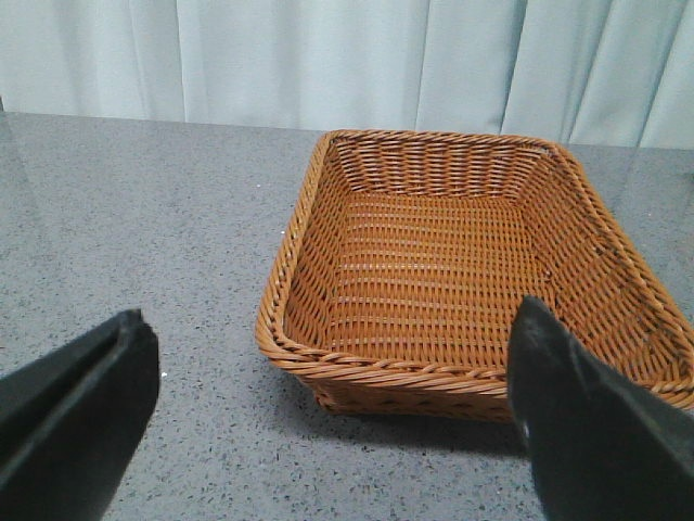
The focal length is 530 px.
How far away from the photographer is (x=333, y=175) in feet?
1.700

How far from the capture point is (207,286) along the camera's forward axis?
16.77 inches

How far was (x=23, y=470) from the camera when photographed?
2.57 inches

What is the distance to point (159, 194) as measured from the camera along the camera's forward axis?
1.826ft

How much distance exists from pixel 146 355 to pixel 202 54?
664mm

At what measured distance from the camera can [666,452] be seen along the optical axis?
0.066 metres

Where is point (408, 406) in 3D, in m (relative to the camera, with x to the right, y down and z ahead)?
(0.035, 0.097, 0.305)

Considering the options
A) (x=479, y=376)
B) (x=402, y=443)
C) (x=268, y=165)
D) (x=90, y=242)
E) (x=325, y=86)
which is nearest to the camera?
(x=479, y=376)

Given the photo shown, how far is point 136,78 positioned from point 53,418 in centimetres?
72.0

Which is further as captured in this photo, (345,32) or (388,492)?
(345,32)

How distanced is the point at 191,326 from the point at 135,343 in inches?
12.27

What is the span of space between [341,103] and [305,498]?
1.774 feet

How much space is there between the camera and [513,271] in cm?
44.2

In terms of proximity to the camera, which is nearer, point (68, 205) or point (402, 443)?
point (402, 443)

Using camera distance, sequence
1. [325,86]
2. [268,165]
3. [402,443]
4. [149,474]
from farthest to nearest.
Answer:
[325,86] → [268,165] → [402,443] → [149,474]

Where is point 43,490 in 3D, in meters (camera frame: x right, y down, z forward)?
(-0.039, 0.033, 0.069)

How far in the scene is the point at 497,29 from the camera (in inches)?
25.63

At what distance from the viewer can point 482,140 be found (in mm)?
536

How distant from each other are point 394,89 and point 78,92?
42.6cm

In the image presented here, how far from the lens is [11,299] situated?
1.325 feet

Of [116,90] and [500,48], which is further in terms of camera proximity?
[116,90]

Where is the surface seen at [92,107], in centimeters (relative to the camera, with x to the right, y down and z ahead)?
(-35.0, -17.6, 73.6)

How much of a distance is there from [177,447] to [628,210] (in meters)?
0.498
